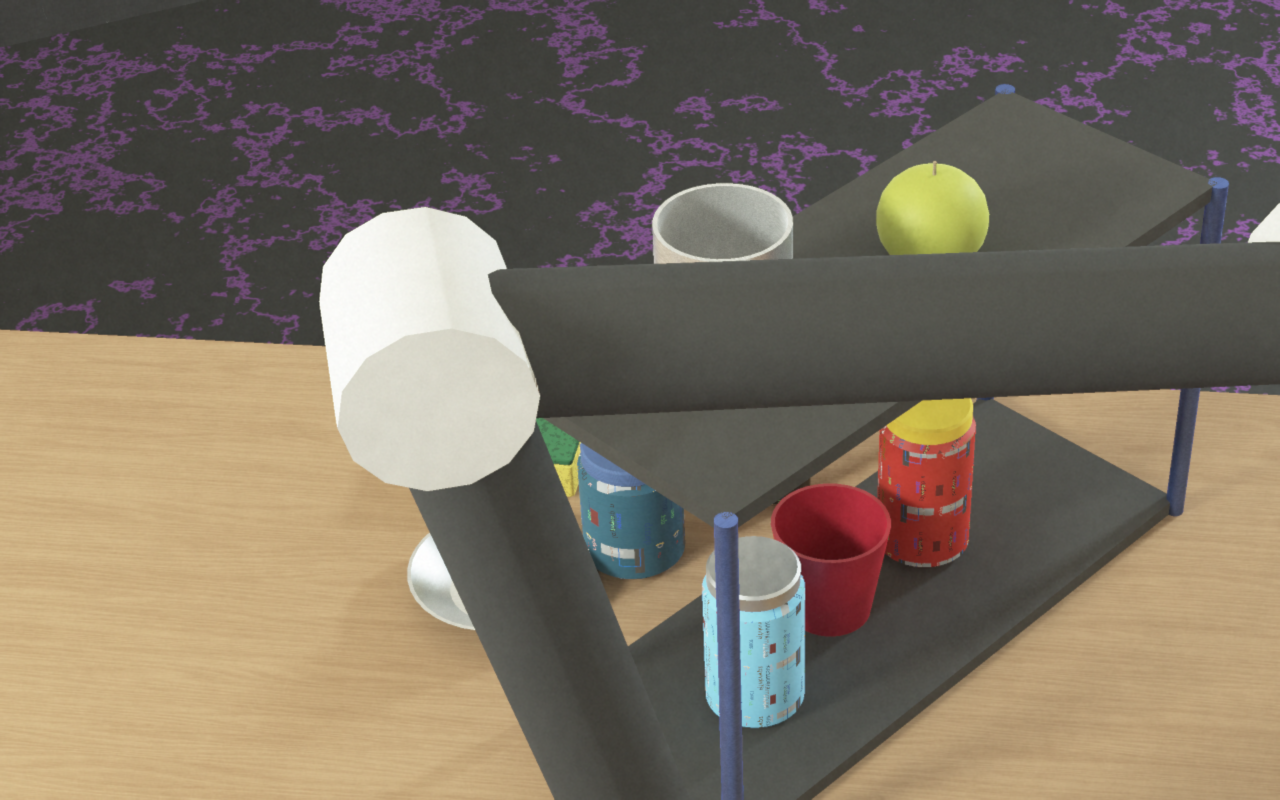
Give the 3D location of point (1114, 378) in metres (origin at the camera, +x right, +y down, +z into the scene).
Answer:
(0.234, -0.011, 1.136)

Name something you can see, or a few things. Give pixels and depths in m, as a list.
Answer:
- jar (762, 631): 1.609 m

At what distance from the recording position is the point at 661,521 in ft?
5.870

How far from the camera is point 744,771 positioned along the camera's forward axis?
5.390ft

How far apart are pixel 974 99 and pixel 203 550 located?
2.286m

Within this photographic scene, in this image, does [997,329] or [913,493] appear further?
[913,493]

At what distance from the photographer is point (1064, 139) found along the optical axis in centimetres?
172.3

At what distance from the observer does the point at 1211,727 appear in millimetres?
1675

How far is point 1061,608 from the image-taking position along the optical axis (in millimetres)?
1779

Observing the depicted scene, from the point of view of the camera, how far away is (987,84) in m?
3.907

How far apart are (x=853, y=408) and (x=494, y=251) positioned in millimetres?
420

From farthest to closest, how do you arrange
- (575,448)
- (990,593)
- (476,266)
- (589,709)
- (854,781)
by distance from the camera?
(575,448)
(990,593)
(854,781)
(589,709)
(476,266)

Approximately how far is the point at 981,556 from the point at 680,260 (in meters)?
0.469

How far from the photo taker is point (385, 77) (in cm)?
400.9

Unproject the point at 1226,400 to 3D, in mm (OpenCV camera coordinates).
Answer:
(502, 0, 1971)

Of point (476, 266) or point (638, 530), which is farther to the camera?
point (638, 530)

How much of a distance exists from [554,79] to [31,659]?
7.699ft

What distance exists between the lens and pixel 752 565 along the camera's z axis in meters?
1.619
